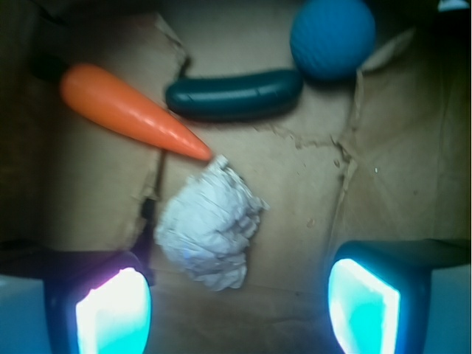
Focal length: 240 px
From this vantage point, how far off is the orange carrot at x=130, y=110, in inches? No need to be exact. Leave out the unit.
5
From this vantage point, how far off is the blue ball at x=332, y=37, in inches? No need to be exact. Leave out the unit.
4
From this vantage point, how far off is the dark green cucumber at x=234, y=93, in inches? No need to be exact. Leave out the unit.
5
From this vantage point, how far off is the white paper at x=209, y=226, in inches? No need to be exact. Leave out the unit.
4
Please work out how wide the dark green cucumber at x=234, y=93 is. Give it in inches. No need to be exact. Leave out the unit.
1
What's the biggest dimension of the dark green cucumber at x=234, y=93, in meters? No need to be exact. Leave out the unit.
0.07
